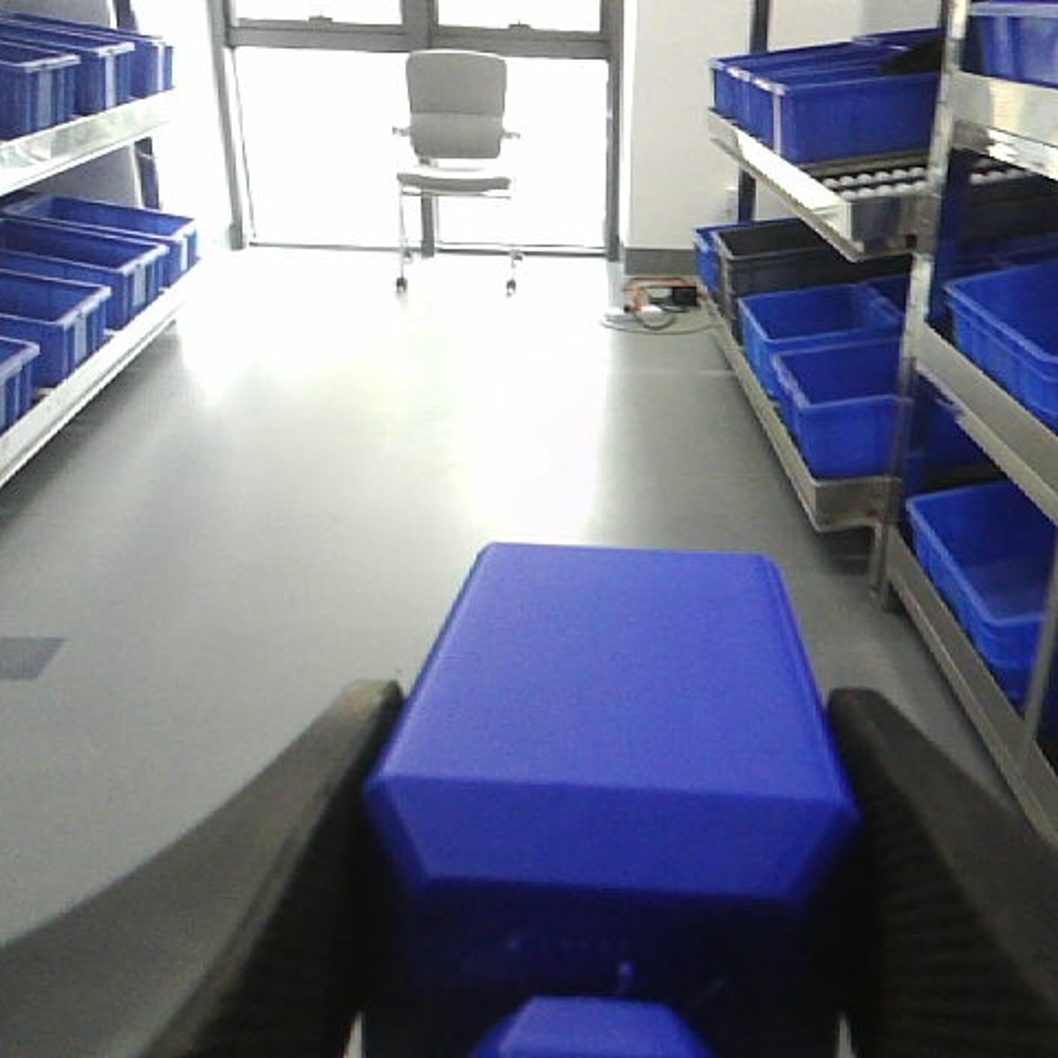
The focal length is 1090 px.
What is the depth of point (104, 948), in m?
0.069
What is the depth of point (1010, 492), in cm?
191.0
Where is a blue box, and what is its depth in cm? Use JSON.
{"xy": [611, 803], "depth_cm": 9.1}
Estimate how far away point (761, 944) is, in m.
0.090
